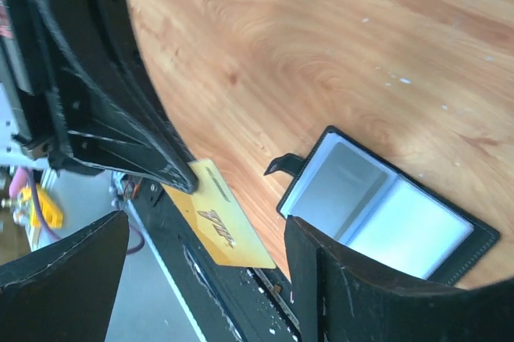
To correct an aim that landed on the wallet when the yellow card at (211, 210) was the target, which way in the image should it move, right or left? left
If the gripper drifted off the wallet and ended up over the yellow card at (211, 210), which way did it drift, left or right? left
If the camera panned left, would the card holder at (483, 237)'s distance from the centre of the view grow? yes
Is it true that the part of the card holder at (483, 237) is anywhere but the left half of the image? yes
